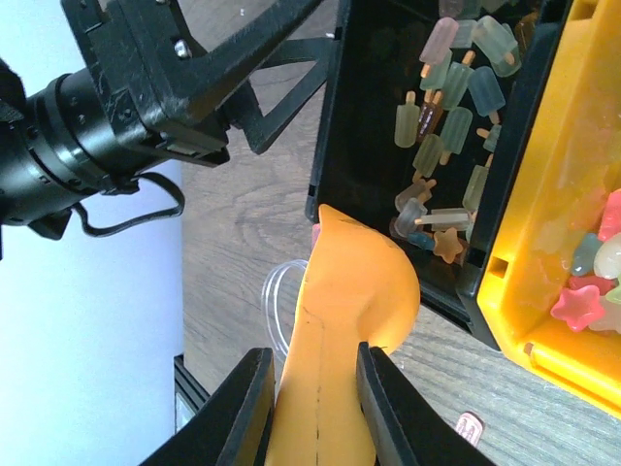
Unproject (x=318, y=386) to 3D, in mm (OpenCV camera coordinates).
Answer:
(2, 37, 92)

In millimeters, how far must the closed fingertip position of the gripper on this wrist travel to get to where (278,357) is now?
347

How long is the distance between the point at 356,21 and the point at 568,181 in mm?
136

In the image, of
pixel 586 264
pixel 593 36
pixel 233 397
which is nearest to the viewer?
pixel 233 397

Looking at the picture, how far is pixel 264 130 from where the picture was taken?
0.754ft

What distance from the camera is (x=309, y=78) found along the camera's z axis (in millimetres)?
222

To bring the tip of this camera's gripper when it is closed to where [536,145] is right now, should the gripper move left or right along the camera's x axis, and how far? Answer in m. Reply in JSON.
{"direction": "right", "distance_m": 0.079}

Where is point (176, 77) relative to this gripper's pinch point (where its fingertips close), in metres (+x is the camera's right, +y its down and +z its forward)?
(-0.049, -0.090, 0.040)

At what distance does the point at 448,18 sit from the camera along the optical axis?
0.742 feet

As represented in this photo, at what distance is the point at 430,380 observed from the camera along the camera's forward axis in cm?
26.7

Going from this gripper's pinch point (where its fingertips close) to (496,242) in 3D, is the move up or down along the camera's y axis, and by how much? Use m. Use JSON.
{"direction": "up", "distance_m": 0.031}

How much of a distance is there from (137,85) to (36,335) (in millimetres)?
624

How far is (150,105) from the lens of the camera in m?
0.137

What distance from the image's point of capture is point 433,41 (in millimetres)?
231

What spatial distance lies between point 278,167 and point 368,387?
34.8 cm

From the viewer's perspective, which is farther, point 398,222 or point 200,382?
point 200,382

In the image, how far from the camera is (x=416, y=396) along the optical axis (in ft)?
0.219

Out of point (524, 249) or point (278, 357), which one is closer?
point (524, 249)

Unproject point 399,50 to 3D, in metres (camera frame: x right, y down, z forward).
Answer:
(0.055, -0.110, 0.227)

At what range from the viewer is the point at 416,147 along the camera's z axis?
0.257m

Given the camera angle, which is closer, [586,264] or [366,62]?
[586,264]

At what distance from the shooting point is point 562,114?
126 millimetres

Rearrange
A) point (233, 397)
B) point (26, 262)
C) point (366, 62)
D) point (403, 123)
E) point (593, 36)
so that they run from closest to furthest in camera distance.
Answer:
1. point (233, 397)
2. point (593, 36)
3. point (366, 62)
4. point (403, 123)
5. point (26, 262)

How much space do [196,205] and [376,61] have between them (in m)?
0.440

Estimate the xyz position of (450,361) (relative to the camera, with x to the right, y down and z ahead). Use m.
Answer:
(0.096, 0.087, 0.253)

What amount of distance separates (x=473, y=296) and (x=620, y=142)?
87 millimetres

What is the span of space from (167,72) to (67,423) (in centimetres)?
72.7
